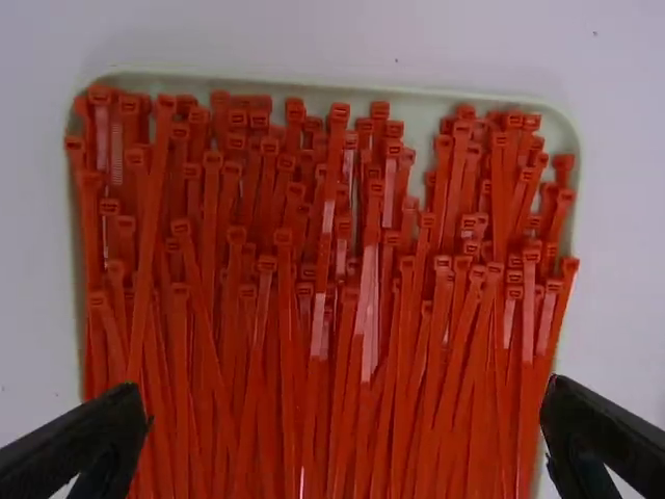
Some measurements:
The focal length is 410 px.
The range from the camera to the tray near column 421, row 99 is 21 cm.
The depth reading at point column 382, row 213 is 21 cm.
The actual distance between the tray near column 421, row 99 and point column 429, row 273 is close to 9 cm.
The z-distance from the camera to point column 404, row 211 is 21 cm.
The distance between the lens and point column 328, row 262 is 21 cm.
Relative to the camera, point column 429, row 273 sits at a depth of 22 cm.
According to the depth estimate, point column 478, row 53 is 22 cm from the camera.
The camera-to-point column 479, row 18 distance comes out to 21 cm.
